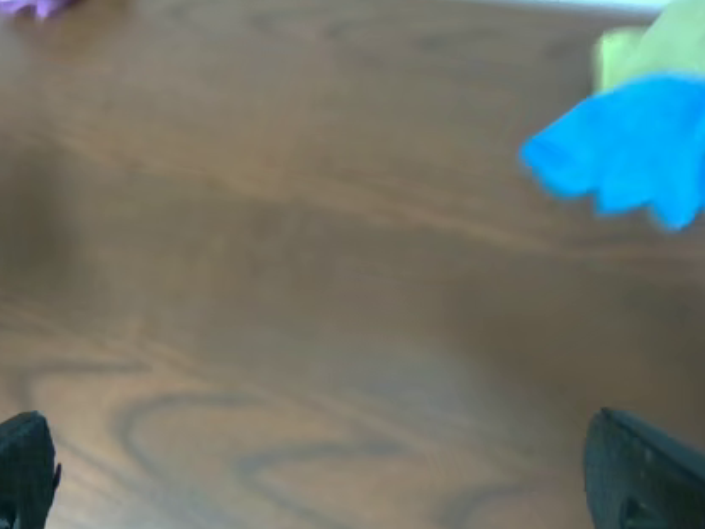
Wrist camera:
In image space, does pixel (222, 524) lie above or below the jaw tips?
below
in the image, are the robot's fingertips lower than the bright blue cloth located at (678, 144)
yes
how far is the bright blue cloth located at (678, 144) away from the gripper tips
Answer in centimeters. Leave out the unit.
44.9
